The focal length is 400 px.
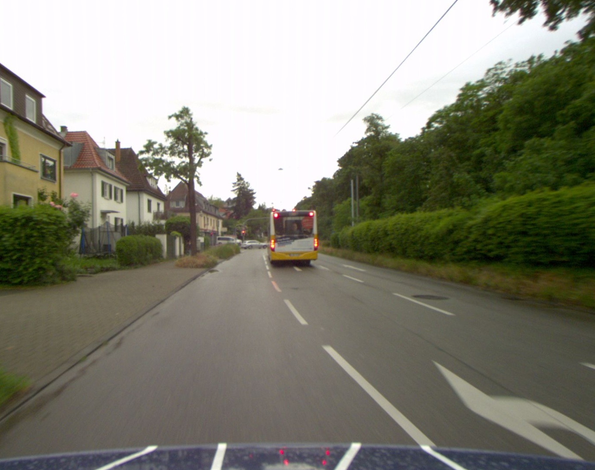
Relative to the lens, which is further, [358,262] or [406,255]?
[358,262]

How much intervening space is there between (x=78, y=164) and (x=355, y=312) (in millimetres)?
28355

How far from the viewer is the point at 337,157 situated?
245ft

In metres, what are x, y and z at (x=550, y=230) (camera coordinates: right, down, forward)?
(5.69, -0.09, 10.58)

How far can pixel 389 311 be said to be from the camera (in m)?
8.85

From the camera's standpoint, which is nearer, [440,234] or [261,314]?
[261,314]

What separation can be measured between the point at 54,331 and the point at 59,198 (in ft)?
68.1

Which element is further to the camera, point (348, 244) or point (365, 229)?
point (348, 244)

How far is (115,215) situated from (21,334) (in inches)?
1175

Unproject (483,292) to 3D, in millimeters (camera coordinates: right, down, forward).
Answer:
(4962, 1621, 12194)

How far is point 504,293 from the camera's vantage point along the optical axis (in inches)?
469

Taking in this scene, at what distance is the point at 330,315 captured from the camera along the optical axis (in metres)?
8.45

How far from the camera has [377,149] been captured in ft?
145

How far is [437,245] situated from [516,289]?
5.17m

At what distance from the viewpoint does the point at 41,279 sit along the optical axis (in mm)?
11060

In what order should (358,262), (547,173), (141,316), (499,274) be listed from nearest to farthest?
(141,316), (499,274), (547,173), (358,262)

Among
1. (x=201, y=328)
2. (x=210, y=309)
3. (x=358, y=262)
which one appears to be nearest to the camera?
(x=201, y=328)

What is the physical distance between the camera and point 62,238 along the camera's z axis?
1200cm

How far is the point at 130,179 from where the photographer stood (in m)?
42.0

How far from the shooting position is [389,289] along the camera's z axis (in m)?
12.5

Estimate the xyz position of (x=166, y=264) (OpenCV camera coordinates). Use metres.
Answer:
(-8.46, 1.85, 23.89)

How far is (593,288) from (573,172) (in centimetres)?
1040

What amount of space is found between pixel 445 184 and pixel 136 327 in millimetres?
27210
